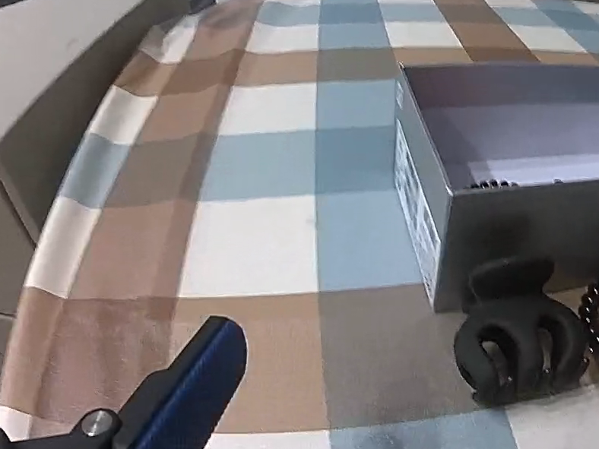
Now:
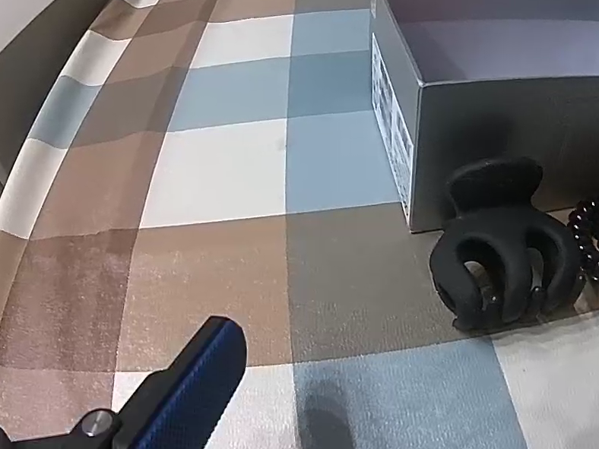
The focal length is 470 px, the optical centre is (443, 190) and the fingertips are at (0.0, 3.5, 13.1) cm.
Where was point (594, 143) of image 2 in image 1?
out of view
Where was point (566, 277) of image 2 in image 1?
[573, 357]
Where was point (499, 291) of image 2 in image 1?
[513, 370]
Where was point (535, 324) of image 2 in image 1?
[544, 396]
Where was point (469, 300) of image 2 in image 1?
[486, 377]
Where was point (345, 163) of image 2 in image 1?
[371, 243]
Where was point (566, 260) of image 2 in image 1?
[574, 342]
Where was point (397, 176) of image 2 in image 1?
[421, 260]
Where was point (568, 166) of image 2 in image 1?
[579, 251]
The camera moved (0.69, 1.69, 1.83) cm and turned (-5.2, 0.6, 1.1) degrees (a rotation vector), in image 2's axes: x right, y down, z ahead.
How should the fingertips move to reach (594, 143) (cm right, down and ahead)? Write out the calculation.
Match in image 1: out of view, so can't triangulate
Depth: about 16.8 cm
Right of the camera: about 5.6 cm
Down from the camera: about -1.7 cm
Offset = (right, down, depth) - fingertips = (5.6, -1.7, 16.8) - (0.0, 3.5, 13.1) = (5.6, -5.2, 3.7) cm
Between the fingers? no
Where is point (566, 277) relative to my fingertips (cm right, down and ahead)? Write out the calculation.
Match in image 1: (573, 357)
Lens distortion: too large to triangulate
Depth: about 13.5 cm
Right of the camera: about 3.7 cm
Down from the camera: about 2.6 cm
Offset = (right, down, depth) - fingertips = (3.7, 2.6, 13.5) - (0.0, 3.5, 13.1) = (3.7, -0.9, 0.4) cm
Between the fingers? maybe
